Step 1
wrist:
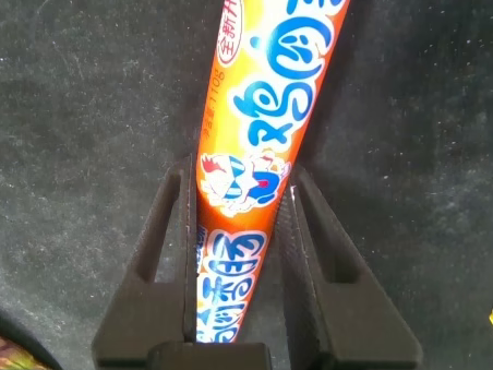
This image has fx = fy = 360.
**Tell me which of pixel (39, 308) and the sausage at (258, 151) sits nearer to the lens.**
sausage at (258, 151)

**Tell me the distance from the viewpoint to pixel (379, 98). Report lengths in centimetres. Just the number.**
10.5

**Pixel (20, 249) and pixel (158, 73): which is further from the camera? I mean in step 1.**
pixel (20, 249)

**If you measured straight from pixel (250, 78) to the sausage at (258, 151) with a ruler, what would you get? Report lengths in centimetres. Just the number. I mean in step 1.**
1.9

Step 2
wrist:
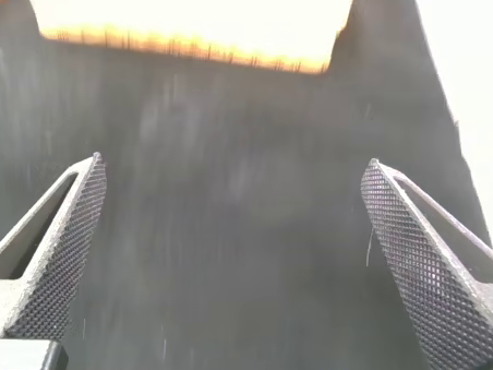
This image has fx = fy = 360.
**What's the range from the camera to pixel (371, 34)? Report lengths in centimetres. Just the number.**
50.9

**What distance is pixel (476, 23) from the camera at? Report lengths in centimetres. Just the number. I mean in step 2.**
54.2

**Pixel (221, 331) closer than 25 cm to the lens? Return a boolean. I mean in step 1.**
True

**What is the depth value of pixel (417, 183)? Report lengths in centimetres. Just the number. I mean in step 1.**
12.0

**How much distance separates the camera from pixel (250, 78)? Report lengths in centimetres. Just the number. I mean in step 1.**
8.6

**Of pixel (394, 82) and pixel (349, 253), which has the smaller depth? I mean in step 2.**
pixel (349, 253)

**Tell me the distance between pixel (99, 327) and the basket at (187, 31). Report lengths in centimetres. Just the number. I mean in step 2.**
35.1

